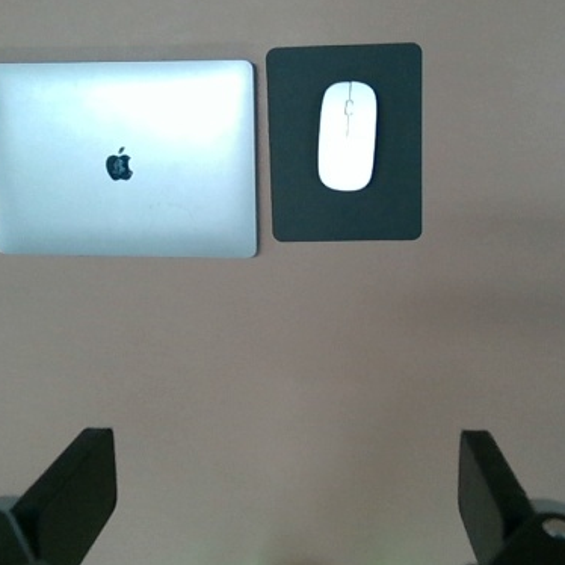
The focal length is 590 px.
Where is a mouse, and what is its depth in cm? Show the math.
Location: (348, 136)
Edge pixels: (343, 191), (351, 82)
Size in the image = √((351 - 343)² + (191 - 82)²) = 109 px
Actual size ≈ 11.4 cm
Depth = focal length × actual size / size in the image = 590 × 11.4 / 109 = 61.7 cm
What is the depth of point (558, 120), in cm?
61.4
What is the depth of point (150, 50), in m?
0.627
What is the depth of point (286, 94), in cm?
62.6
